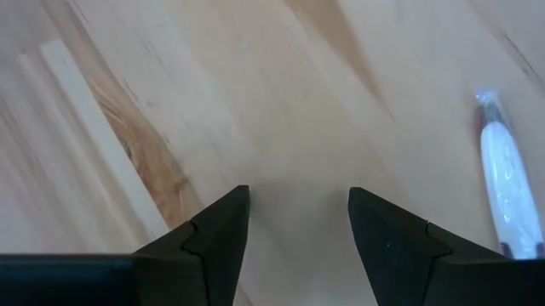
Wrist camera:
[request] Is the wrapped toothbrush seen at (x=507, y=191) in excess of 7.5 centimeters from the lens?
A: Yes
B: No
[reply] A
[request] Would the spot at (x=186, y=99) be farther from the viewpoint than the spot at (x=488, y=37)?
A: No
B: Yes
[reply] A
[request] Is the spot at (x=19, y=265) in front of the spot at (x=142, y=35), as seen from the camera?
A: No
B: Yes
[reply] B
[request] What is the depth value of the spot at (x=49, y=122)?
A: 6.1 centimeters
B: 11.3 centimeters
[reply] B
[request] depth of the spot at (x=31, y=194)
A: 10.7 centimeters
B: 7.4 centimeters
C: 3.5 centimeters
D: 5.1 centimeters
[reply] A
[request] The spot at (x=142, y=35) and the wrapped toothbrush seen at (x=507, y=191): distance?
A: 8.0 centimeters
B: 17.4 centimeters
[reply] B
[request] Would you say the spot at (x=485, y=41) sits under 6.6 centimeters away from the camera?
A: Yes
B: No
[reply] B
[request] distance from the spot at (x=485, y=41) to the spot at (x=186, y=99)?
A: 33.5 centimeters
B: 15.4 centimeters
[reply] B
